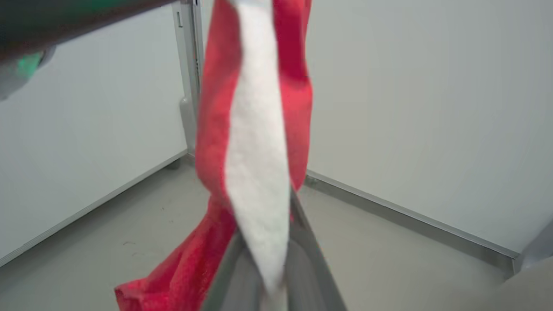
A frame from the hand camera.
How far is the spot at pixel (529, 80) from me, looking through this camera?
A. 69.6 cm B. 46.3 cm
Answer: B
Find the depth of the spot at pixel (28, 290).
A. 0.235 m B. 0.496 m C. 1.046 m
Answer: B
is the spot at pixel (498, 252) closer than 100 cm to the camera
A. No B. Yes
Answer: B
